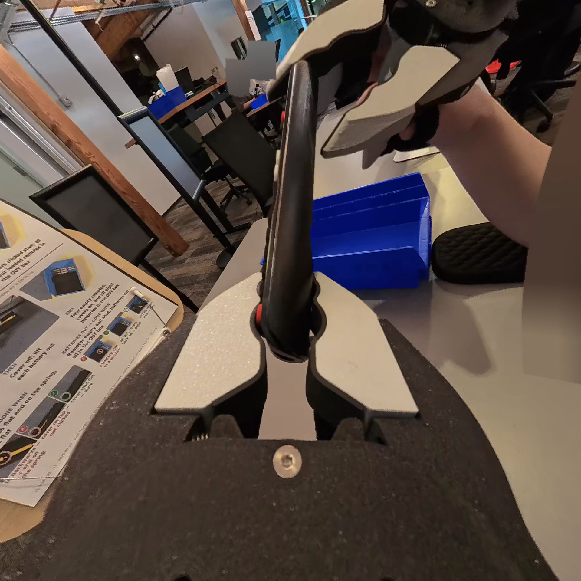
The offset in depth of the grey tabletop at pixel (440, 346) relative to the surface at (402, 353) is 25.7 cm.
Relative to the camera, the black remote at pixel (292, 201) sits at a depth of 10.4 cm.
From where the picture was taken, the instruction sheet at pixel (63, 330) is about 33.3 cm away.
When the surface at (196, 281) and the surface at (123, 108) are compared by distance to the camera, the closer is the surface at (196, 281).
Taking depth into account, the black remote at pixel (292, 201) and the blue bin at pixel (374, 239) are 48.4 cm apart.
Relative to the camera, the blue bin at pixel (374, 239) sits at a depth of 54.4 cm.
